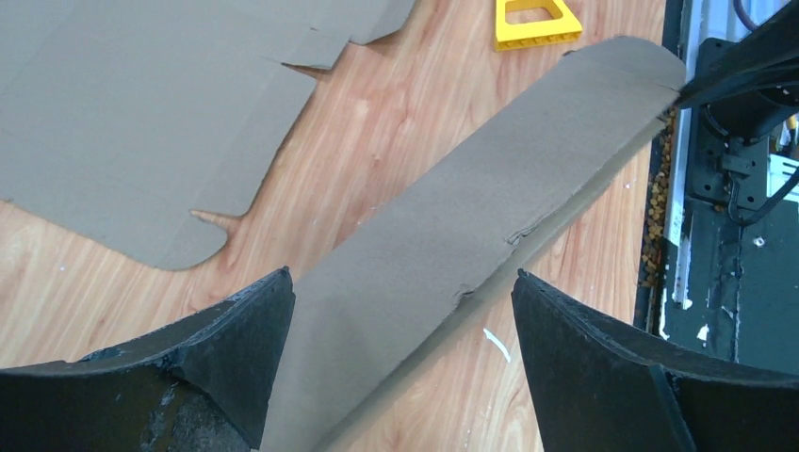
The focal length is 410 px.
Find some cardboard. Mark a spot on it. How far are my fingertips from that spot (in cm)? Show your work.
Where the fingertips would meet: pixel (402, 277), depth ~ 14.9 cm
Cardboard: pixel (415, 273), depth ~ 16.9 cm
Ahead = object depth - fingertip depth = 16.9 - 14.9 = 2.0 cm
Right of the fingertips ~ 0.5 cm
Down from the fingertips ~ 0.1 cm
Straight-line distance = sqrt(ahead**2 + right**2 + down**2) = sqrt(2.0**2 + 0.5**2 + 0.1**2) = 2.1 cm
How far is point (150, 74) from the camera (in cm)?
42.8
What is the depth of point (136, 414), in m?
0.06
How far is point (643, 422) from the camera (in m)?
0.07
